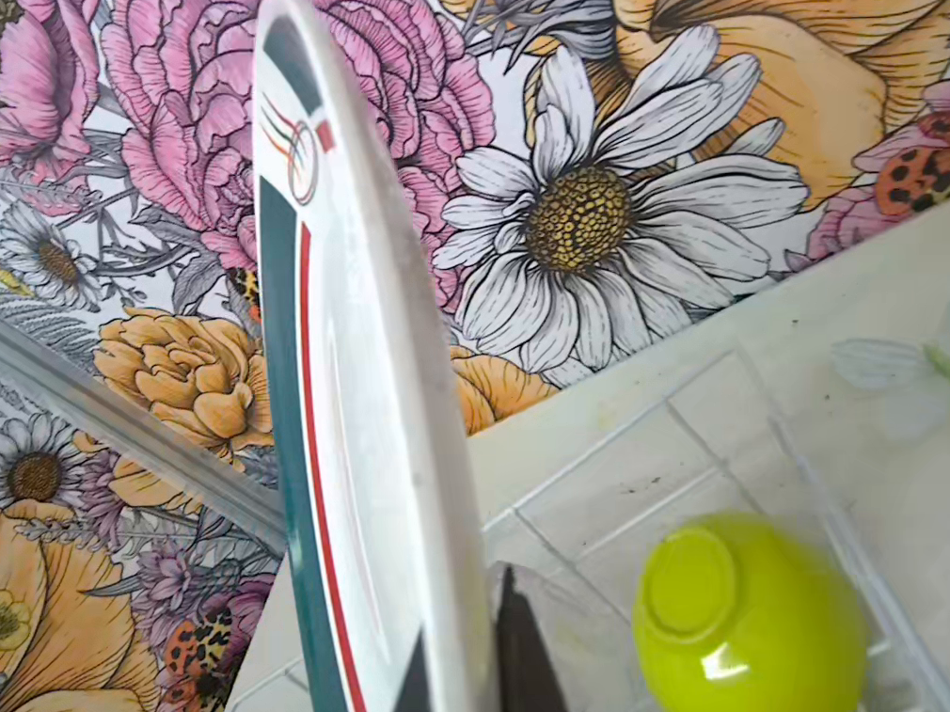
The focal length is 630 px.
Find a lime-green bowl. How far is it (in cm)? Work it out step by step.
Location: (750, 625)
Edge pixels: (665, 711), (837, 569)
Size in the image = √((837 − 665)² + (711 − 569)²) = 223 px
Physical size ≈ 10.0 cm
Depth = focal length × physical size / size in the image = 630 × 10.0 / 223 = 28.3 cm
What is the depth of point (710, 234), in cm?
50.0
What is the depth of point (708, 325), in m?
0.519
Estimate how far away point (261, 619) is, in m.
0.776
